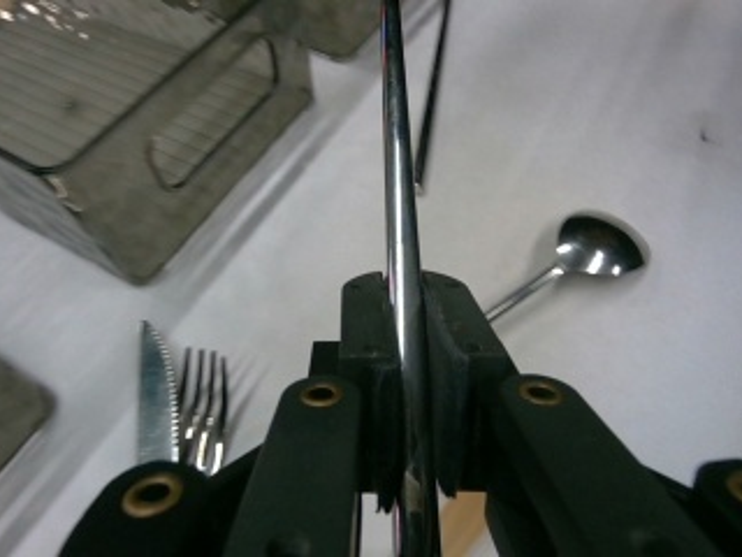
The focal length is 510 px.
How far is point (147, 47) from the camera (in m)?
0.326
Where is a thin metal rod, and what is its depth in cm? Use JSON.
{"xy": [418, 493], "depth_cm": 7.6}
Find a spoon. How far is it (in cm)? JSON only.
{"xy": [604, 249], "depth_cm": 21.6}
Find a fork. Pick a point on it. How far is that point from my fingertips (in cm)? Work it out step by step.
Where the fingertips would meet: at (401, 312), depth: about 11.4 cm
Fork: at (205, 400), depth: about 20.1 cm
Ahead = object depth - fingertip depth = 20.1 - 11.4 = 8.7 cm
Right of the fingertips: about -7.1 cm
Down from the fingertips: about 4.1 cm
Distance = sqrt(ahead^2 + right^2 + down^2) = sqrt(8.7^2 + (-7.1)^2 + 4.1^2) = 12.0 cm
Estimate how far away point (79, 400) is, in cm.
20.4
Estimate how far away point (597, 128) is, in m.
0.268
